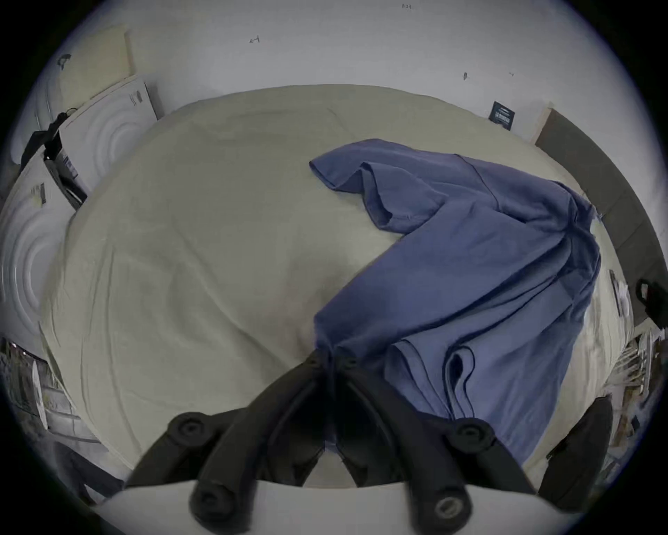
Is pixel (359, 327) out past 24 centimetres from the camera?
no
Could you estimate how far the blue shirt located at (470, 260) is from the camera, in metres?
0.147 metres
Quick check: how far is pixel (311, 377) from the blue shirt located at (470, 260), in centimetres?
15.6 centimetres
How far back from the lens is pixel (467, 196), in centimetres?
17.0 centimetres
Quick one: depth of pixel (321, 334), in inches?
5.0 inches
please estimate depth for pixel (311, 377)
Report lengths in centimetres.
7.8 centimetres
